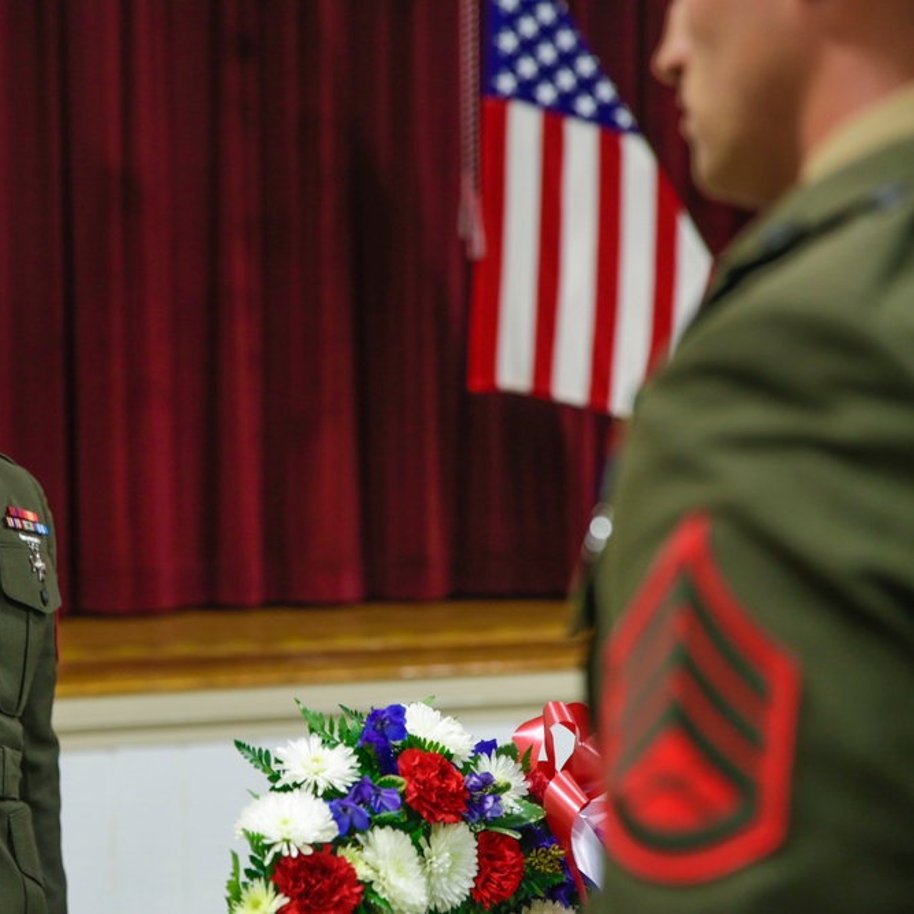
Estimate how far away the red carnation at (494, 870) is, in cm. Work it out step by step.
Endpoints: (497, 832), (488, 910)
Actual span ≈ 7.6 cm
Span in the image = √((497 - 488)² + (910 - 832)²) = 79 px
Focal length ≈ 4330 px
Depth = focal length × actual span / span in the image = 4330 × 7.6 / 79 = 416.6 cm
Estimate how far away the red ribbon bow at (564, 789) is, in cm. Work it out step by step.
Endpoints: (544, 706), (601, 885)
Actual span ≈ 18.0 cm
Span in the image = √((601 - 544)² + (885 - 706)²) = 188 px
Depth = focal length × actual span / span in the image = 4330 × 18.0 / 188 = 414.6 cm
